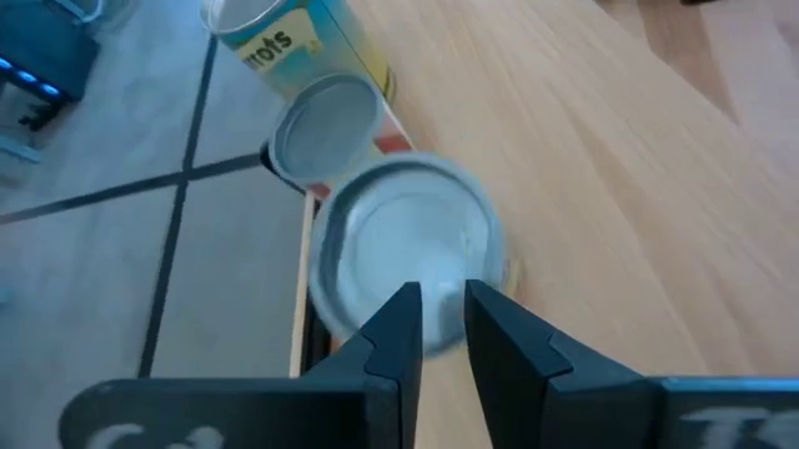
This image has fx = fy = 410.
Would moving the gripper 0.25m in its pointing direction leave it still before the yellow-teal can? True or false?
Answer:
false
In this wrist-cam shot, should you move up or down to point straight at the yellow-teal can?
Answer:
Should be up.
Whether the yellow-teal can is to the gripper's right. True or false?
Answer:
false
